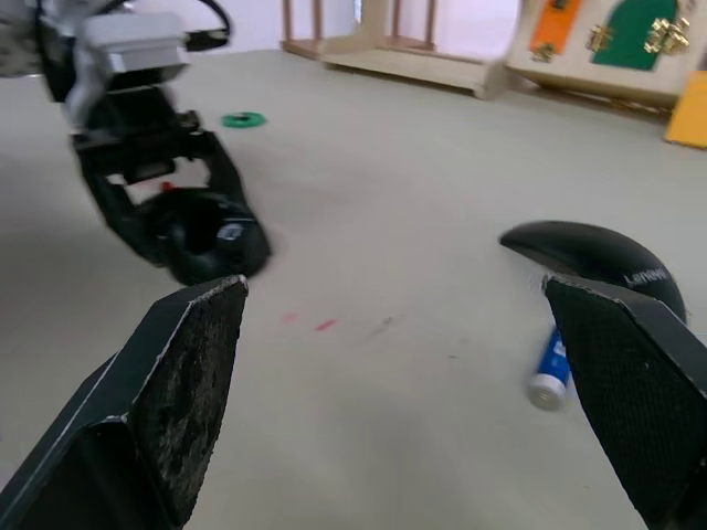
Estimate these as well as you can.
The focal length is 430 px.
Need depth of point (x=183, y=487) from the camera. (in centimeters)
6.7 centimetres

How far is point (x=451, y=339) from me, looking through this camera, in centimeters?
21.1 centimetres

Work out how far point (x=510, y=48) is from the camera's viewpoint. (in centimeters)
62.6 centimetres

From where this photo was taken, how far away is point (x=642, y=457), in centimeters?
6.8 centimetres

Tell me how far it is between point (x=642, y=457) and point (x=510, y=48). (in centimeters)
67.9 centimetres

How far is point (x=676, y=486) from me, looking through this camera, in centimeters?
6.1 centimetres

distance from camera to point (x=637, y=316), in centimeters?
7.0 centimetres

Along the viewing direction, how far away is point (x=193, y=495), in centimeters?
7.0 centimetres

